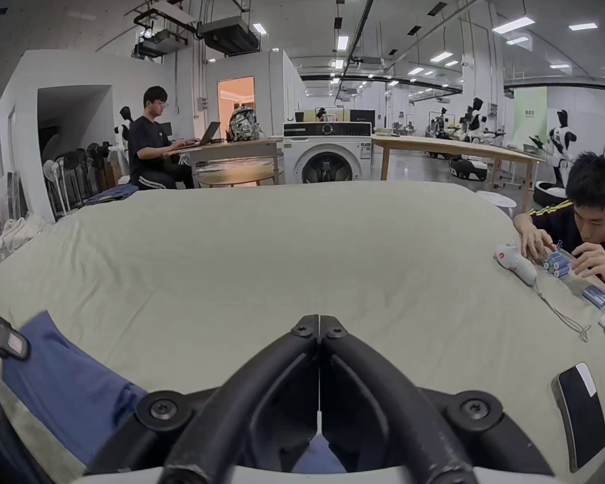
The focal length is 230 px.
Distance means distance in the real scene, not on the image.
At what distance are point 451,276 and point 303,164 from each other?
1.26 meters

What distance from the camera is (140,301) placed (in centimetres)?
35.3

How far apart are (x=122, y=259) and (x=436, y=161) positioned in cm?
661.3

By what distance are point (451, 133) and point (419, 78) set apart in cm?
295.7

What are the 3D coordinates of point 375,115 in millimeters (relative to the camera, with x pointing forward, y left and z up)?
(6822, -2574, 4460)

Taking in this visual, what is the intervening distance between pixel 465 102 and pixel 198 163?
272.02 inches

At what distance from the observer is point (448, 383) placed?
0.663 ft

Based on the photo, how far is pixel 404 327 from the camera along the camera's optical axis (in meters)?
0.29

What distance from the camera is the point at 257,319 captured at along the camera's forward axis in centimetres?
33.1

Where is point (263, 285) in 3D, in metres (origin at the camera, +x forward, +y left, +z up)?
(0.400, 0.071, -0.080)

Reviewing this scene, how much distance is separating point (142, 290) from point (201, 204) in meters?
0.51

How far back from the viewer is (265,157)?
1.65 m

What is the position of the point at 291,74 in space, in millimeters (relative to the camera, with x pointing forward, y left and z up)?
(5931, 459, 5357)

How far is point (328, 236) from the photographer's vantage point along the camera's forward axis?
21.63 inches

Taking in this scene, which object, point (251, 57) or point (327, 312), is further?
point (251, 57)

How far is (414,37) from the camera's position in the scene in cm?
519.6

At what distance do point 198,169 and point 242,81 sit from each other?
5.29 metres

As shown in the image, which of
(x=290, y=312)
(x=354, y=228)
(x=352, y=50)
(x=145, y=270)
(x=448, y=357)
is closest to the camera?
(x=448, y=357)

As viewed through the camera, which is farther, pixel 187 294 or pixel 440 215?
pixel 440 215

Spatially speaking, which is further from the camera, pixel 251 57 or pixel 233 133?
pixel 251 57

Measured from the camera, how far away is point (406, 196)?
31.12 inches

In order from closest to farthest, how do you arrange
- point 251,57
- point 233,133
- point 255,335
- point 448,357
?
point 448,357, point 255,335, point 233,133, point 251,57

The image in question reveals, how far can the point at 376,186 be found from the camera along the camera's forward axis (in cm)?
90.2
